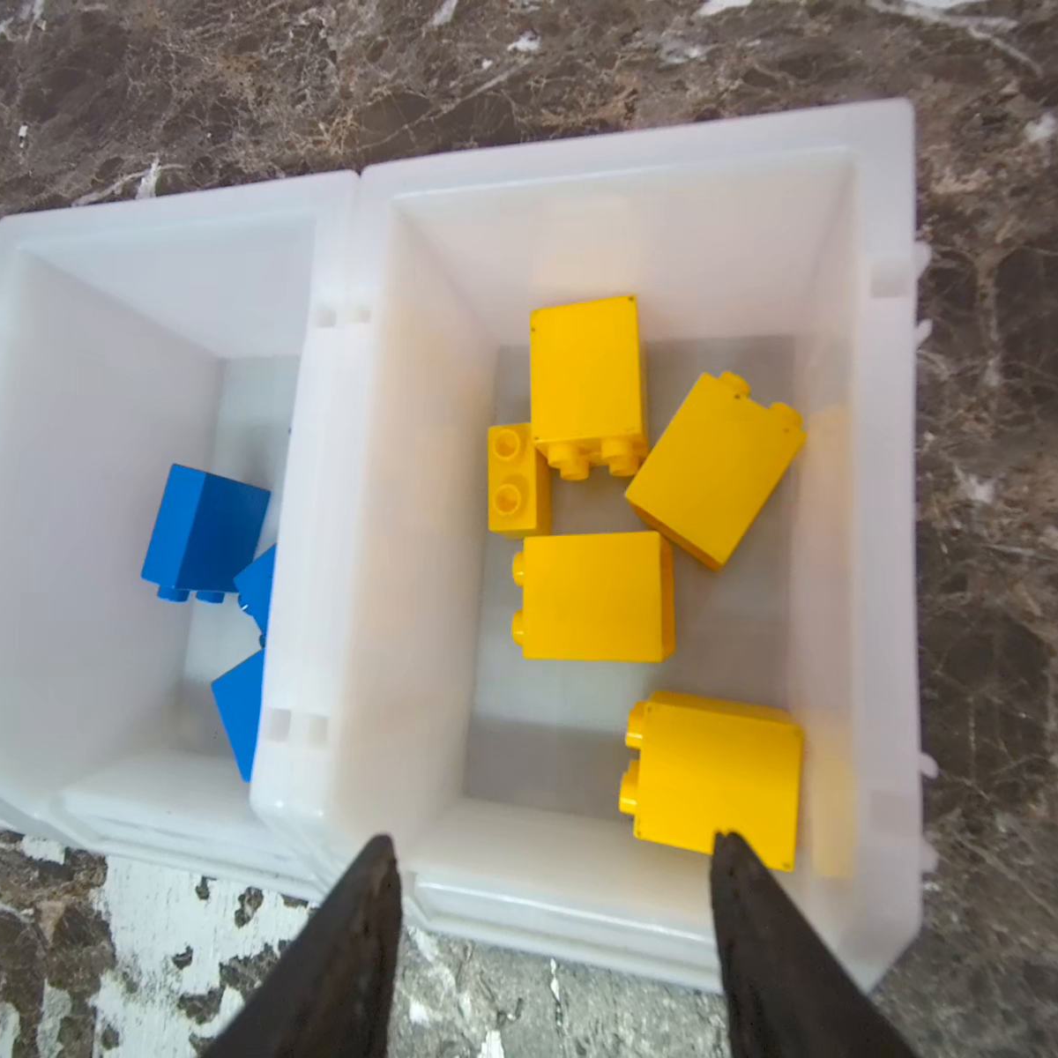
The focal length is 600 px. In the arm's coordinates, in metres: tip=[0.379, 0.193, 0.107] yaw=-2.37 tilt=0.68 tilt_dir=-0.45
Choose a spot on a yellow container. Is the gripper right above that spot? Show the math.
Yellow container: pixel (625, 146)
Where the gripper would land: (618, 769)
Gap right in the image ≈ 0.014 m
Gap up in the image ≈ 0.130 m
Image right, in the arm's axes = (cos(yaw), sin(yaw)) = (cos(-2.37), sin(-2.37)) = (-0.717, -0.697)
Image up, in the arm's axes = (-sin(yaw), cos(yaw)) = (0.697, -0.717)
Move = gap right · image right + gap up · image up = 0.014 · (-0.717, -0.697) + 0.130 · (0.697, -0.717) = (0.081, -0.103) m
New position = tip + move = (0.379, 0.193) + (0.081, -0.103) = (0.460, 0.090) m
Distance to move = √(0.081² + (-0.103)²) = 0.131 m
Lined up (within 0.02 m)? 0.131 ≥ 0.02, so no
